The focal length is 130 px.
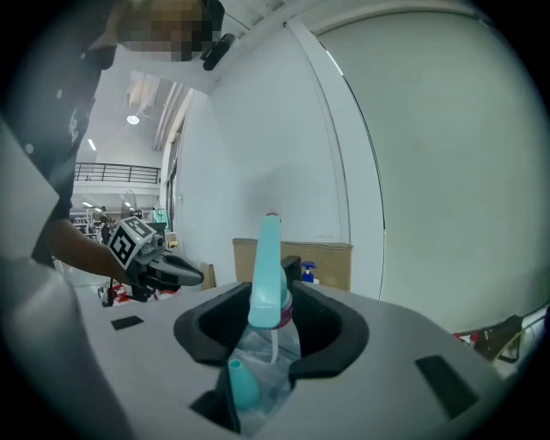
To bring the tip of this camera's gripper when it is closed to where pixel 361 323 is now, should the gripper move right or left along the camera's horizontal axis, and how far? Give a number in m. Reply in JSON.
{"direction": "right", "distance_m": 0.049}

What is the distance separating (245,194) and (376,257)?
643 millimetres

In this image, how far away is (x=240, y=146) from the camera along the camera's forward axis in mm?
727

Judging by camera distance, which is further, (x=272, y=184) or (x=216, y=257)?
(x=216, y=257)

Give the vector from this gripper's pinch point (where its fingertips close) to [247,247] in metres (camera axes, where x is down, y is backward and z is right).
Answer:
(0.110, -0.560, -0.126)

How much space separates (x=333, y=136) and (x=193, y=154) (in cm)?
155.2

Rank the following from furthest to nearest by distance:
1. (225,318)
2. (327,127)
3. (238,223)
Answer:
(238,223) → (327,127) → (225,318)

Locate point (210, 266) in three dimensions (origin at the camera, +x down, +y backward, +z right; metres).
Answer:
(0.413, -0.975, -0.515)

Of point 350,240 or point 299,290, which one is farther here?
point 350,240

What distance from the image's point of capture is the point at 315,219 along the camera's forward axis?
17.61 inches

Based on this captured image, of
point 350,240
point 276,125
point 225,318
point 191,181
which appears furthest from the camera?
point 191,181

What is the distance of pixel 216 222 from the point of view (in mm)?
909

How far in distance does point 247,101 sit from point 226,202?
27.69 inches

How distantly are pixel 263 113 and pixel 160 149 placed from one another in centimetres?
639.7

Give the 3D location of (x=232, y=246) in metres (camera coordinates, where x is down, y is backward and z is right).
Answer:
(0.183, -0.783, -0.255)

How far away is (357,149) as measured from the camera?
329 millimetres

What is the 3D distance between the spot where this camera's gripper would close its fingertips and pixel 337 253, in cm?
34.2

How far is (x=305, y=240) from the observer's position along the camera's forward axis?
18.53 inches

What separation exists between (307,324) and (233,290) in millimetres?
61

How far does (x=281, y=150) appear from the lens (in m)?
0.538

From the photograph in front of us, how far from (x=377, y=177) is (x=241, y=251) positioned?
2.301ft

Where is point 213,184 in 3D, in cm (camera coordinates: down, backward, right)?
(-25.8, -94.3, -46.5)

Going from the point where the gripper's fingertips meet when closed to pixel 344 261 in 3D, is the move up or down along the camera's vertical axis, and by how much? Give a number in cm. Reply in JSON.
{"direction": "down", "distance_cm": 8.4}

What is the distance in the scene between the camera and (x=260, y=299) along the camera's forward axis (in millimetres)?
78

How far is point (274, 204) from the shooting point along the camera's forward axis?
568 mm

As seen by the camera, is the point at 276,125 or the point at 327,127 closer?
the point at 327,127

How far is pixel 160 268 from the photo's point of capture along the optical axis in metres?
0.179
